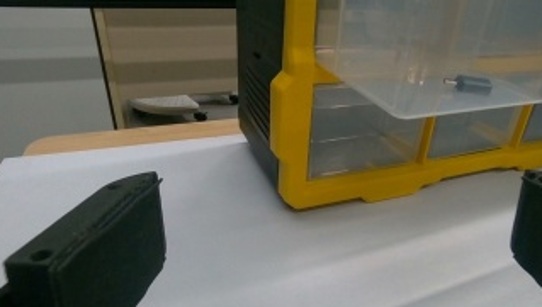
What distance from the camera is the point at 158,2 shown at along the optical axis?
0.982 metres

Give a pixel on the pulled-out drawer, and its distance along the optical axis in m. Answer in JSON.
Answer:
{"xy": [454, 36], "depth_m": 0.175}

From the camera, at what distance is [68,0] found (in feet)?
2.992

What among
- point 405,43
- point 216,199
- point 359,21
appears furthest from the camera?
point 216,199

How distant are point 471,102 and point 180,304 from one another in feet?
0.656

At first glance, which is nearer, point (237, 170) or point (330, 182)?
point (330, 182)

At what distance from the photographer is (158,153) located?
0.389 meters

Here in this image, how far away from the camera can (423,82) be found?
0.177 m

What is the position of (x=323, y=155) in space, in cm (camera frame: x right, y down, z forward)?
(4.2, 0.2, 29.3)

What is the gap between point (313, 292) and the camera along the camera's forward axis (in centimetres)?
22.7

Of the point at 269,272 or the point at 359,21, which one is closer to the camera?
the point at 359,21

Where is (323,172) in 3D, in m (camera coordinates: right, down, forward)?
(0.043, 0.015, 0.300)

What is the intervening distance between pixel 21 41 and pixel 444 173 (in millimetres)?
1292

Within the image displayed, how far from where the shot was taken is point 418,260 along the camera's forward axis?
25.2 cm

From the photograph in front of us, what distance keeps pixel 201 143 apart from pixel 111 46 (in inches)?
41.05

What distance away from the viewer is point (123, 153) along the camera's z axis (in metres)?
0.387

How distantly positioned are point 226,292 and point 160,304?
3.9 centimetres

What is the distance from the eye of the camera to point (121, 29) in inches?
50.00
